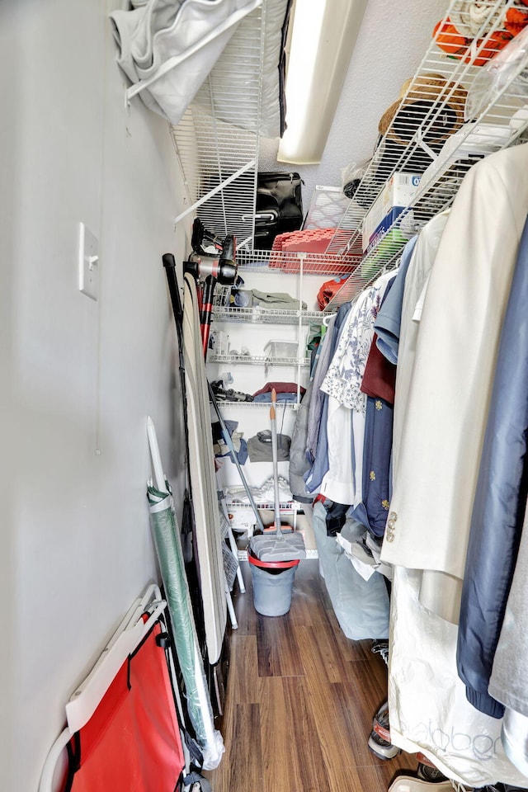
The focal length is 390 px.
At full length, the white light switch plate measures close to 0.13 metres.
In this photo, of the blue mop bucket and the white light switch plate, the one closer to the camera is the white light switch plate.
